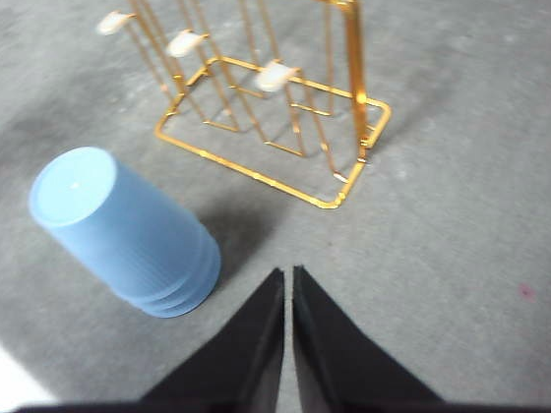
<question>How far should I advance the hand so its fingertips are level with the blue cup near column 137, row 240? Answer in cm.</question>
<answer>15.5 cm.</answer>
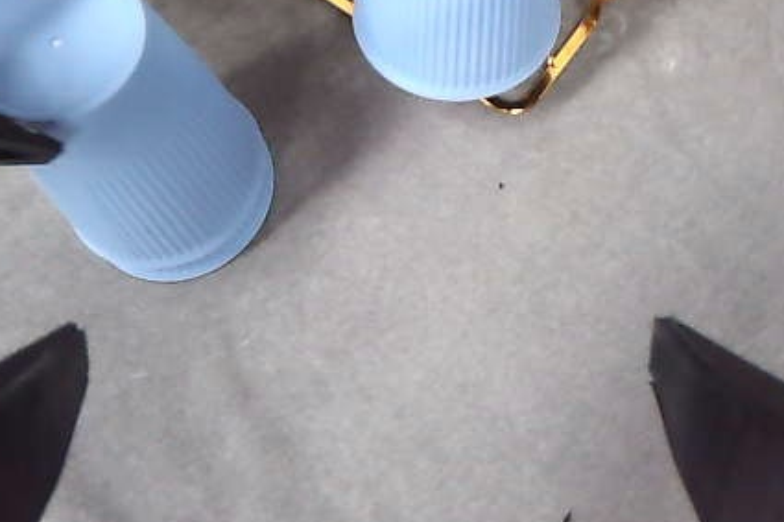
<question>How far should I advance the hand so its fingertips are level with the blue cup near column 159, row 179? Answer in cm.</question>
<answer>15.2 cm.</answer>
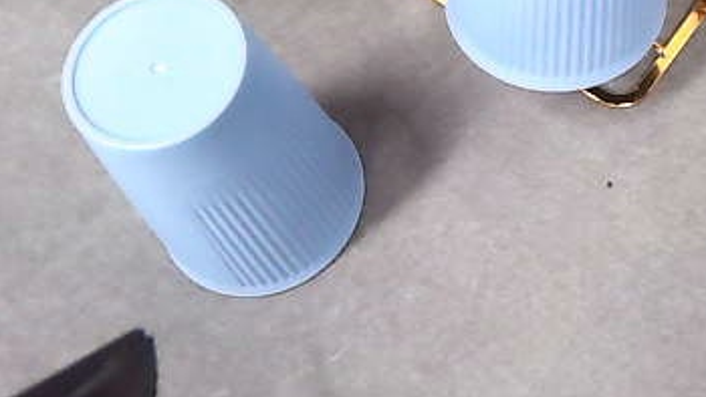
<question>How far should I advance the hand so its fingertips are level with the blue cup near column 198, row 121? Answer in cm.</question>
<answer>14.0 cm.</answer>
